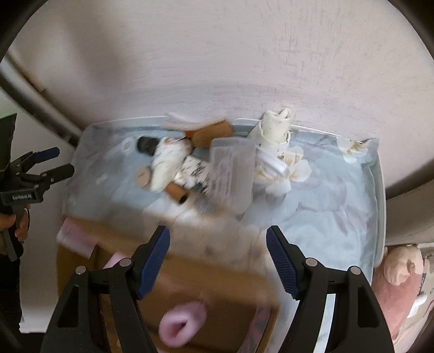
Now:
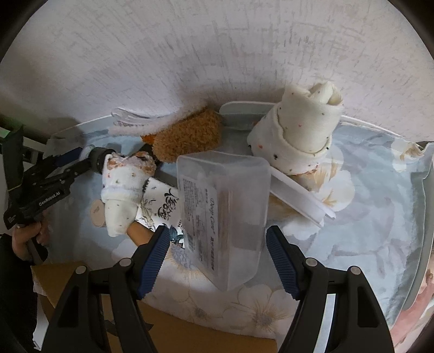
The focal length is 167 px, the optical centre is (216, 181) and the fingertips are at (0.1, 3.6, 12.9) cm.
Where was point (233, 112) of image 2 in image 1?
[239, 124]
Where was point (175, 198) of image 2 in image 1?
[204, 165]
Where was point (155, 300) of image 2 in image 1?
[173, 246]
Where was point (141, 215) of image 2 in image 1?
[178, 177]
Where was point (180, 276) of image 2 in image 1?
[197, 222]
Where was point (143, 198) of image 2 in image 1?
[182, 166]
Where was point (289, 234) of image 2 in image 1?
[269, 191]
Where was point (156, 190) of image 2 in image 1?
[192, 162]
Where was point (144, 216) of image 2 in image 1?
[181, 177]
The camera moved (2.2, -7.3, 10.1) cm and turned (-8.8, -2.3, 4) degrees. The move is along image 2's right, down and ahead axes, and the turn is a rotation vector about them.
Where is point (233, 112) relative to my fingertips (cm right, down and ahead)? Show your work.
In image 1: (239, 124)
Lens distortion: small
Without the rotation = (239, 124) rotated by (8.8, 2.3, -4) degrees = (242, 91)
Shift in y = 91 - 112 = -21 px
Pixels from centre = 91 - 181 = -90 px
Depth = (focal length * move down - pixels from centre * move ahead) / shift = (167 * (-7.3) - (-90) * 10.1) / (-21) = (-1219.1 - (-909)) / (-21) = -310.1 / (-21) = 14.8 cm
Right of the camera ~ 1.6 cm
Down from the camera ~ -6.6 cm
From the fingertips = (right, down, depth) - fingertips = (1.6, -6.6, 14.8) - (0.1, 3.6, 12.9) = (1.5, -10.2, 1.9) cm
Is that point where the fingertips would close? no
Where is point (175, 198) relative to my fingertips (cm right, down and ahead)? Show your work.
In image 1: (204, 165)
Lens distortion: small
Without the rotation = (204, 165) rotated by (8.8, 2.3, -4) degrees = (208, 139)
Shift in y = 139 - 198 = -59 px
Pixels from centre = 139 - 181 = -42 px
Depth = (focal length * move down - pixels from centre * move ahead) / shift = (167 * (-7.3) - (-42) * 10.1) / (-59) = (-1219.1 - (-424.2)) / (-59) = -794.9 / (-59) = 13.5 cm
Right of the camera ~ -3.5 cm
Down from the camera ~ 1.4 cm
From the fingertips = (right, down, depth) - fingertips = (-3.5, 1.4, 13.5) - (0.1, 3.6, 12.9) = (-3.6, -2.2, 0.6) cm
Is that point where the fingertips would close? no
